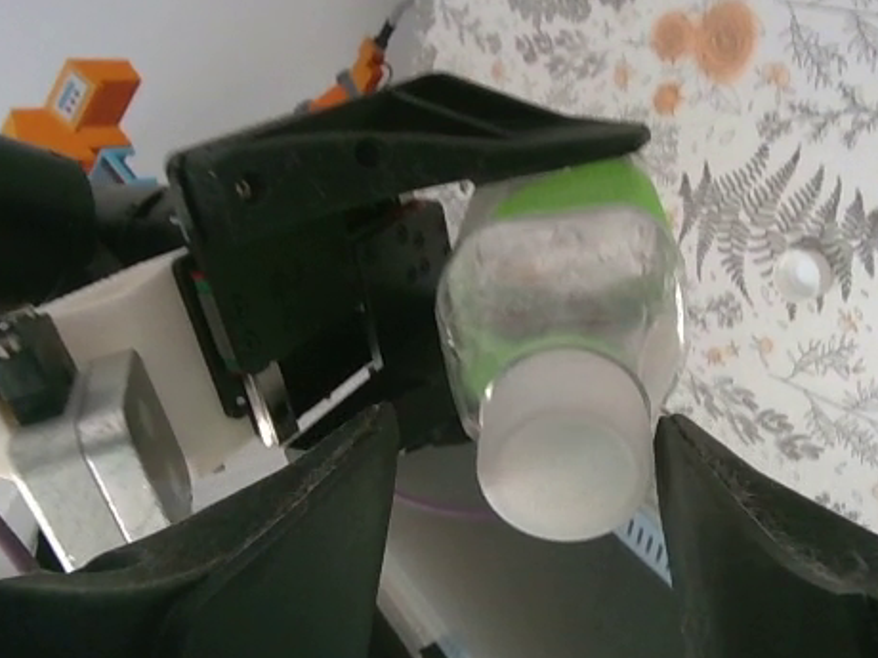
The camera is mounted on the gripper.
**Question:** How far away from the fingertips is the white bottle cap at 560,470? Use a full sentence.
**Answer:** The white bottle cap at 560,470 lies roughly 1.9 cm from the fingertips.

